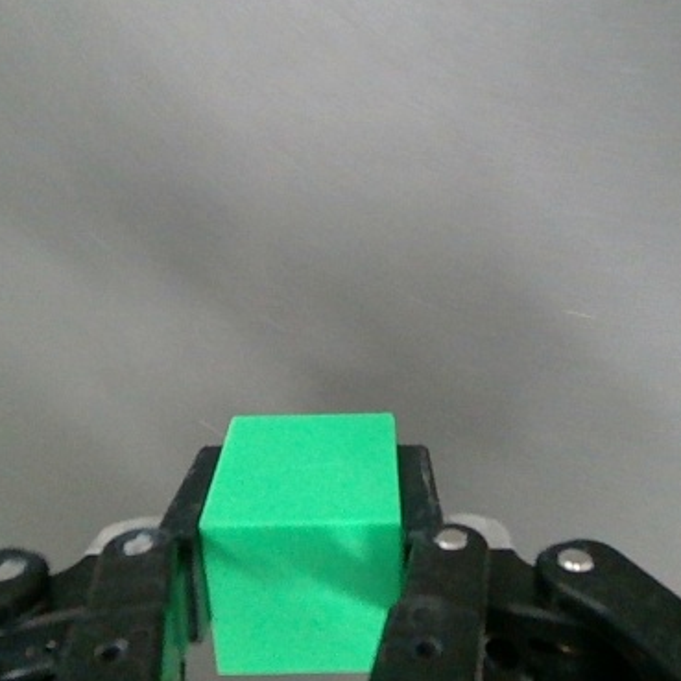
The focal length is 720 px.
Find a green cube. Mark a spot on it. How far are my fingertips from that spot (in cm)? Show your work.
Where the fingertips would meet: at (315, 518), depth ~ 16.4 cm
Green cube: at (303, 530), depth ~ 12.3 cm
Ahead = object depth - fingertip depth = 12.3 - 16.4 = -4.1 cm
Right of the fingertips ~ 0.1 cm
Down from the fingertips ~ -1.4 cm
Distance = sqrt(ahead**2 + right**2 + down**2) = sqrt((-4.1)**2 + 0.1**2 + (-1.4)**2) = 4.3 cm
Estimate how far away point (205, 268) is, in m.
0.24
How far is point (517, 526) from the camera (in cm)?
25.8
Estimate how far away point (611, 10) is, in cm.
21.5
